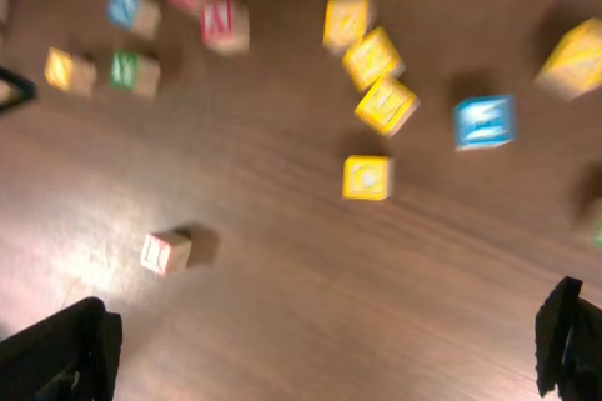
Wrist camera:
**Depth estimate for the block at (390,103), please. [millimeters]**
296 millimeters

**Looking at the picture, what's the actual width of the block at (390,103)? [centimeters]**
3.4 centimeters

